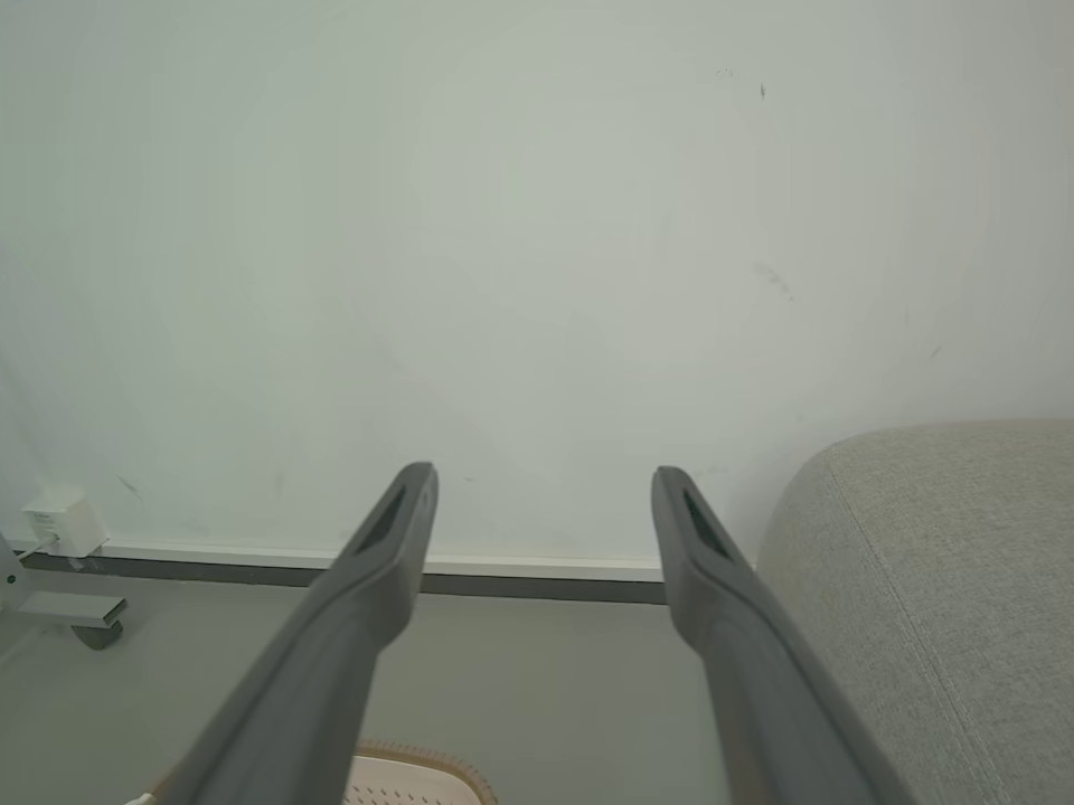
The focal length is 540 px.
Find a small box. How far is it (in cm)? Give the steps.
Position in the image: (63, 518)
Opposite edges: (48, 491), (81, 556)
Apparent size = sqrt((81 - 48)^2 + (556 - 491)^2) = 73 px
True size: about 11.4 cm
Depth = focal length * true size / apparent size = 540 * 11.4 / 73 = 84.3 cm
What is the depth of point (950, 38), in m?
0.411
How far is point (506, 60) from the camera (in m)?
0.473
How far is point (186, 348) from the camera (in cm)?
67.3
